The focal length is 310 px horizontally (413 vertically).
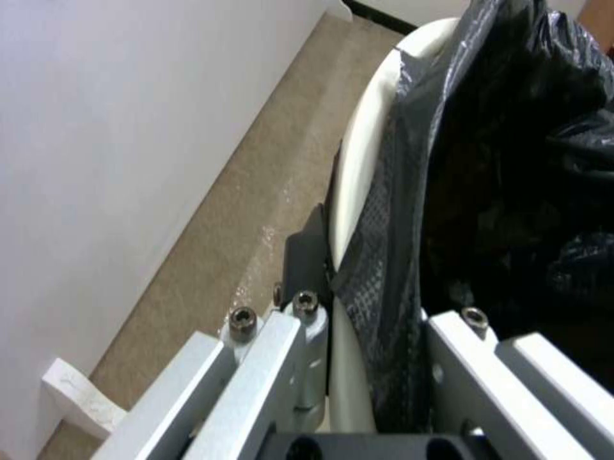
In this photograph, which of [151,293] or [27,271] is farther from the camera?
[151,293]

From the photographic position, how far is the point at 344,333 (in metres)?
0.10

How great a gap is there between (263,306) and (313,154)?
15.67 inches

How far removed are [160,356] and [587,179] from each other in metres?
0.53

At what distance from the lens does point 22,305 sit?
30.8 cm

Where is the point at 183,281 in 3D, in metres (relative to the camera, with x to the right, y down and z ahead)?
(-0.224, 0.075, 0.569)

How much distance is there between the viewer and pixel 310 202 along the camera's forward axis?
0.77 meters

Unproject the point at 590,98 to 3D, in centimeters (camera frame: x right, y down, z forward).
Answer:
(15.0, -5.1, 16.5)

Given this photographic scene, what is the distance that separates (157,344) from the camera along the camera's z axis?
50.2 cm

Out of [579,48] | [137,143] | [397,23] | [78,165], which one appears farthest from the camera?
[397,23]

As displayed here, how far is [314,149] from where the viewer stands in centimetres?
88.1

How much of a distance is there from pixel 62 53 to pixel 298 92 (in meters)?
0.78

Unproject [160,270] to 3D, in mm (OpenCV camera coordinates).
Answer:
(-264, 59, 563)

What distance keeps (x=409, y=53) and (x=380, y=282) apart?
0.08 m

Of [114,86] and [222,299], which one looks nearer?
[114,86]

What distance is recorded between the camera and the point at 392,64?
0.427 ft

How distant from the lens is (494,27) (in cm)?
14.7

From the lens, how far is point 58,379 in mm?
359

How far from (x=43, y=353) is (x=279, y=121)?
26.89 inches

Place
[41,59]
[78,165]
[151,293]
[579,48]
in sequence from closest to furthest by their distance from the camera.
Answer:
[579,48] → [41,59] → [78,165] → [151,293]

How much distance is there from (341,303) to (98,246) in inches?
15.74

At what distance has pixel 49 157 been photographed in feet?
0.98

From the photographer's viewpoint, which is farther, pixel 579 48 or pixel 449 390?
pixel 579 48
